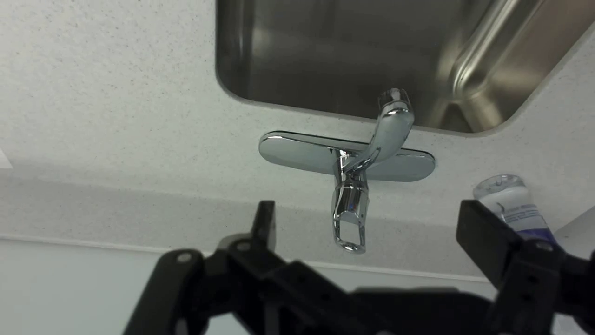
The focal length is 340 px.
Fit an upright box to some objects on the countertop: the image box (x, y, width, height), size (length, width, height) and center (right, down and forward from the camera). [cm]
- chrome faucet: [259, 88, 176, 166], [23.2, 23.2, 14.8], [10.2, 0.4, 40.3] cm

